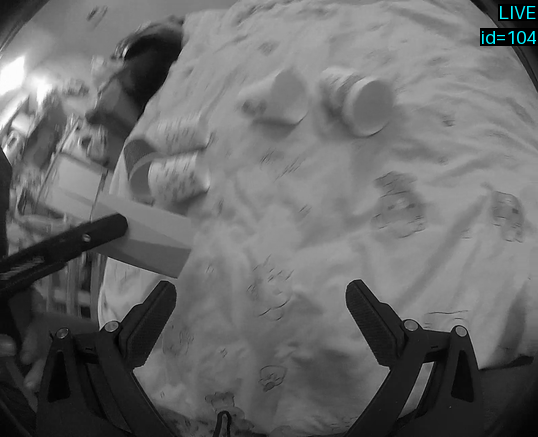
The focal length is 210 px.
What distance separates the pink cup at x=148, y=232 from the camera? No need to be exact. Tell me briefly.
16 cm from the camera.
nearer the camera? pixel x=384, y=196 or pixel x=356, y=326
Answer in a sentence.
The nearer one is pixel x=356, y=326.
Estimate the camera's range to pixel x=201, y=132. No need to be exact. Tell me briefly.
Somewhere near 29 cm.
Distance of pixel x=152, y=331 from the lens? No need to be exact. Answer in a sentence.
It's 8 cm away.
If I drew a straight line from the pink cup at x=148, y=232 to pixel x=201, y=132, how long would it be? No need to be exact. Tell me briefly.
About 20 cm, straight-line.
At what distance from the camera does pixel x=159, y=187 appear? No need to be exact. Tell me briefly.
Close to 25 cm.
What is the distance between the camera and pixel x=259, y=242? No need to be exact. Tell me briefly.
22 cm.
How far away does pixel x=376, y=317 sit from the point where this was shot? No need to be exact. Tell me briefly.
About 7 cm from the camera.
